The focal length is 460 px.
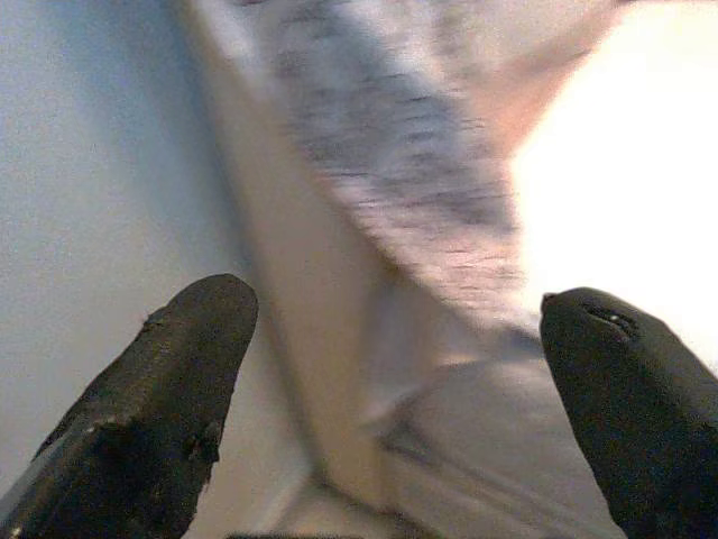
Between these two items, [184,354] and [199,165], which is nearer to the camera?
[184,354]

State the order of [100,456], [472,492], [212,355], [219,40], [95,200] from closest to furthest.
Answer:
[100,456] < [212,355] < [219,40] < [95,200] < [472,492]

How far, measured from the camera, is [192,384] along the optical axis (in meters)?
0.070

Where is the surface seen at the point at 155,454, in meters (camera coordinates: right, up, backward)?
(-0.028, -0.025, -0.063)

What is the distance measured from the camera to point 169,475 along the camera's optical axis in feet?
0.216

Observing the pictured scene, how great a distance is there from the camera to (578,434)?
8.4 cm

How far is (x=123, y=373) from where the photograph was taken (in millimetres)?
65

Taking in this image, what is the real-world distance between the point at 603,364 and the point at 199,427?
6.7cm

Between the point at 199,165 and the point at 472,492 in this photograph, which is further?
the point at 472,492

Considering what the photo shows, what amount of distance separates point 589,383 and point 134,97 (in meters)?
0.392

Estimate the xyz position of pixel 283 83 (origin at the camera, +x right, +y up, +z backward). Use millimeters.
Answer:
(-54, 126, -307)

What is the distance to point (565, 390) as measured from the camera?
0.089m

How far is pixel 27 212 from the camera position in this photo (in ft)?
1.074

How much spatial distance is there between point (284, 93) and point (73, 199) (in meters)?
0.185

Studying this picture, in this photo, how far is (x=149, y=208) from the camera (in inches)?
15.83

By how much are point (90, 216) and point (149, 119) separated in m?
0.092

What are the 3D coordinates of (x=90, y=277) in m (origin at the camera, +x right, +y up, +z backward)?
(-0.226, -0.005, -0.377)

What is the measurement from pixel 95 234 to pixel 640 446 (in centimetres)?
40.3

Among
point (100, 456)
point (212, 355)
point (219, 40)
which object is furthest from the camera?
point (219, 40)

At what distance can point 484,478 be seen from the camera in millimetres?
585

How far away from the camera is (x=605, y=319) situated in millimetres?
81

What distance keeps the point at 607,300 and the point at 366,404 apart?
51.1cm
